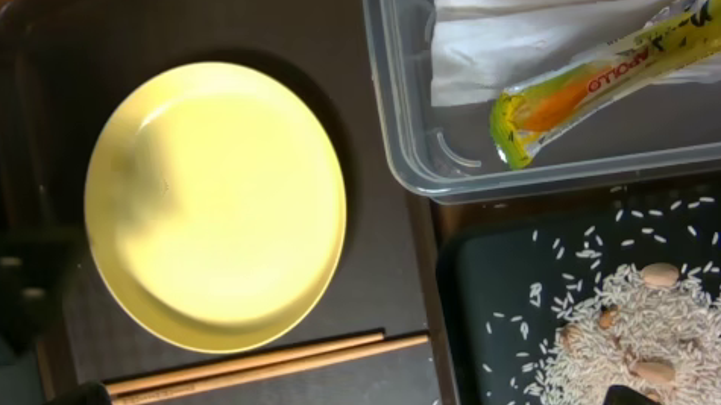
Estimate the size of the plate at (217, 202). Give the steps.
Real size: about 19.1 cm
Opposite edges: (215, 62), (215, 352)
Apparent size = 352 - 62 = 290 px
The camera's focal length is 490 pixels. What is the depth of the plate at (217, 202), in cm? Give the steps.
Distance = focal length * real size / apparent size = 490 * 19.1 / 290 = 32.3 cm
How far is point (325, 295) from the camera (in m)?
0.32
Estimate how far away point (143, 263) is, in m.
0.35
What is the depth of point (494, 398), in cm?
29.7
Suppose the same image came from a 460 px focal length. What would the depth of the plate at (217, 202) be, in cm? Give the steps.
Distance = focal length * real size / apparent size = 460 * 19.1 / 290 = 30.3 cm
